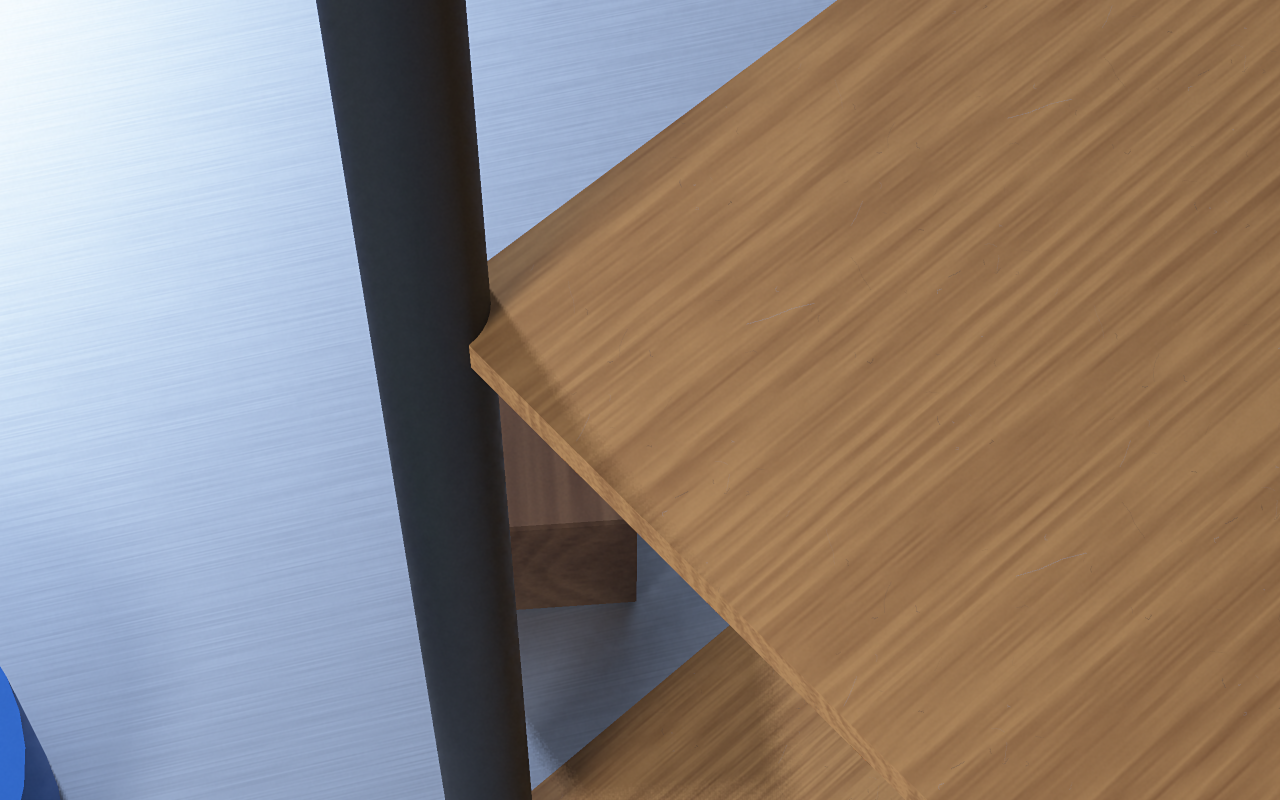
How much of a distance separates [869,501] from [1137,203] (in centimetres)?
7.1

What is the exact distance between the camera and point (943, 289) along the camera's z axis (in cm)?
43.4

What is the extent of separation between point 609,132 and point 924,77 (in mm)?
296

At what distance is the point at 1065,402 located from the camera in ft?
1.392

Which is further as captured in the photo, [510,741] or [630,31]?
[630,31]

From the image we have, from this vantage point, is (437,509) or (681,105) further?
(681,105)

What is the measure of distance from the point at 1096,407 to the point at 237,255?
0.352 meters

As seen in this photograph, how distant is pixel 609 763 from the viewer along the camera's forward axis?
647mm

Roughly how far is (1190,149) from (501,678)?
18.2 centimetres

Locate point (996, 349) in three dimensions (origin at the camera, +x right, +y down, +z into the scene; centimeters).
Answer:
(5.6, -0.8, 42.9)

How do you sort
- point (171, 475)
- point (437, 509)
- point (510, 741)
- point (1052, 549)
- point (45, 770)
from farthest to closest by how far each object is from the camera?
1. point (171, 475)
2. point (45, 770)
3. point (510, 741)
4. point (437, 509)
5. point (1052, 549)

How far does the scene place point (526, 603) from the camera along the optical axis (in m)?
0.671

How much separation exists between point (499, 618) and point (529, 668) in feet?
0.484

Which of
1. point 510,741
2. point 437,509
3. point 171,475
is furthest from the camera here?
point 171,475

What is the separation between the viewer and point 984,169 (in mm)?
445

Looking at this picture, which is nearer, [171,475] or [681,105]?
[171,475]

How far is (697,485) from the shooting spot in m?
0.417

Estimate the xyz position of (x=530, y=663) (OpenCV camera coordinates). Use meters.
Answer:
(-0.027, 0.065, 0.667)

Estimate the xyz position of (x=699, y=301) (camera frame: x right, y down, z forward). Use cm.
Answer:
(0.9, -1.6, 43.3)

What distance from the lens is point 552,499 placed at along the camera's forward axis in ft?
2.094

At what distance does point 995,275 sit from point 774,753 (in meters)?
0.239

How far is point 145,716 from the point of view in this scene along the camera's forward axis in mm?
660

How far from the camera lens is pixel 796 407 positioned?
424mm
